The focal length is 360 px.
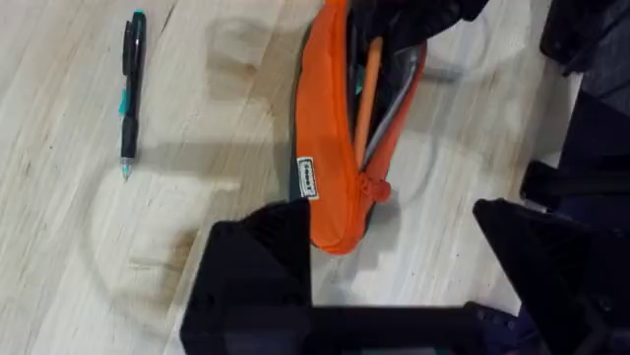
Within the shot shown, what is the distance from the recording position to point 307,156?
1.005 ft

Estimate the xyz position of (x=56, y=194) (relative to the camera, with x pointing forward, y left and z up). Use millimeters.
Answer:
(302, 216, -11)

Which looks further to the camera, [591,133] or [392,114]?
[591,133]

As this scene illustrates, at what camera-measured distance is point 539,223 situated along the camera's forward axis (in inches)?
5.56

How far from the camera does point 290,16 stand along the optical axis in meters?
0.352

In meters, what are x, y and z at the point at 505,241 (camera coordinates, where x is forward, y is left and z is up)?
(0.154, -0.083, -0.026)

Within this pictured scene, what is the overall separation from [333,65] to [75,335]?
307mm

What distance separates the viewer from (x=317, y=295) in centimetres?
35.0

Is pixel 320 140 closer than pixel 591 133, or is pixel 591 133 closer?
pixel 320 140

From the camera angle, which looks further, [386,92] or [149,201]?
[149,201]

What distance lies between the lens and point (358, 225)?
0.279 metres

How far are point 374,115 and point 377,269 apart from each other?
0.168 metres

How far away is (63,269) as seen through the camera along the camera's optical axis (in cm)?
30.2

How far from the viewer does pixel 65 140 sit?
0.305 m

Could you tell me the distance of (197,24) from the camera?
332mm

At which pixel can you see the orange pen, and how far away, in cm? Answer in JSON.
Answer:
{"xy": [366, 89], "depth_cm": 26.8}

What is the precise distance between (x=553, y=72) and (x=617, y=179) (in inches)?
6.32

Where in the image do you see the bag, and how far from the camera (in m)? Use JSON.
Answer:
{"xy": [330, 168], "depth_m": 0.280}

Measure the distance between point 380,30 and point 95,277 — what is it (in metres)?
0.311
